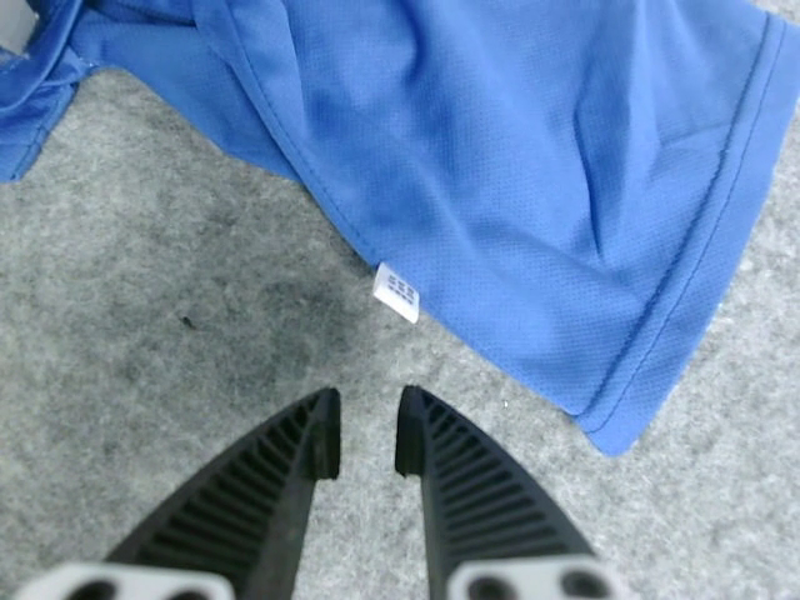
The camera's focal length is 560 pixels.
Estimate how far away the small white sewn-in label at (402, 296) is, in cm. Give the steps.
True size ≈ 1.7 cm
Edge pixels: (375, 276), (419, 309)
Size in pixels = sqrt((419 - 375)^2 + (309 - 276)^2) = 55 px
Distance from the camera = focal length * true size / size in pixels = 560 * 1.7 / 55 = 17.3 cm
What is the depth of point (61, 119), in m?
0.180
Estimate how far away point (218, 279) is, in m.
0.173
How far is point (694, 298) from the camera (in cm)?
18.4
